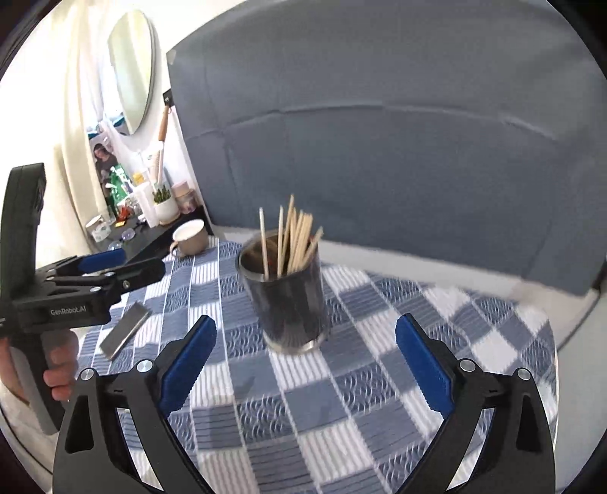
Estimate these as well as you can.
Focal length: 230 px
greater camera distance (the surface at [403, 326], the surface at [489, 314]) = surface at [489, 314]
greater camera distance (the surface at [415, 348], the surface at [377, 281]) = surface at [377, 281]
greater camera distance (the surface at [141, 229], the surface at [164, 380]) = surface at [141, 229]
